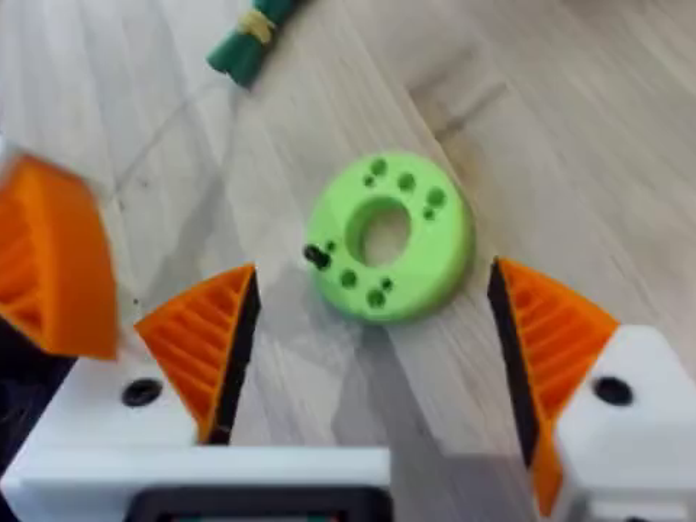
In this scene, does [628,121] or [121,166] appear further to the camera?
[121,166]

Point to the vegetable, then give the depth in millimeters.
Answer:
(245, 42), 356 millimeters

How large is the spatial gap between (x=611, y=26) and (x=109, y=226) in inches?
14.04

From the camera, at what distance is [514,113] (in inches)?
10.75

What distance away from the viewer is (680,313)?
21.6 cm

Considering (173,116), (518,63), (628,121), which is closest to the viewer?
(628,121)

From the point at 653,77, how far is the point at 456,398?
17.7 centimetres

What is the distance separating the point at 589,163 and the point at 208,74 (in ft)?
0.92

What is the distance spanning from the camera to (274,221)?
0.33 m

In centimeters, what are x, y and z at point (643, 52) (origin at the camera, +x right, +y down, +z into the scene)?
(14.1, -10.0, 25.0)

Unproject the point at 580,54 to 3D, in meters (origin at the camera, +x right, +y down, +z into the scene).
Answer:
(0.118, -0.105, 0.264)

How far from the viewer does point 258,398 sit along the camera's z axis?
30.2 cm

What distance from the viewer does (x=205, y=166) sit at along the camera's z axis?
1.224 feet

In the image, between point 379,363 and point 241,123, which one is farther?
point 241,123

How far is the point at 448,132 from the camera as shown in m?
0.29

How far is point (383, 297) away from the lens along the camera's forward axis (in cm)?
26.6

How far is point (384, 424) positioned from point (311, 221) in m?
0.12

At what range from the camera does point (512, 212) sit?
260 millimetres
